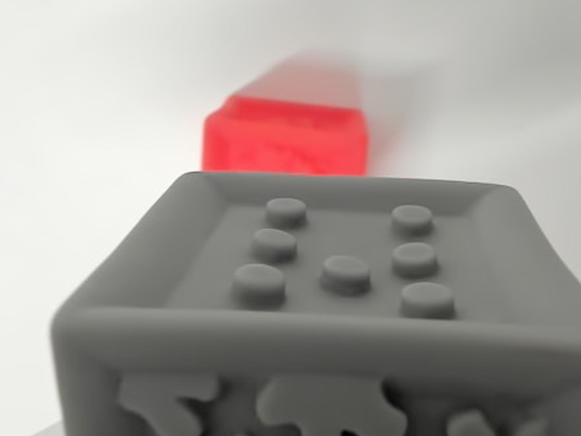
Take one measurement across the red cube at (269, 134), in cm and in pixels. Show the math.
True size ≈ 5.3 cm
Edge pixels: (205, 132), (367, 138)
Size in the image = √((367 - 205)² + (138 - 132)²) = 162 px
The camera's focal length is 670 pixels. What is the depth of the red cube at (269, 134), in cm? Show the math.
Distance = focal length · true size / size in the image = 670 · 5.3 / 162 = 21.9 cm
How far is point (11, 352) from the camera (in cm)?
30.2
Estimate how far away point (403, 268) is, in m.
0.08
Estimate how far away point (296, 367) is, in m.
0.07
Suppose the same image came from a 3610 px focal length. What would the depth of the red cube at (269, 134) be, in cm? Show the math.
Distance = focal length · true size / size in the image = 3610 · 5.3 / 162 = 118.1 cm
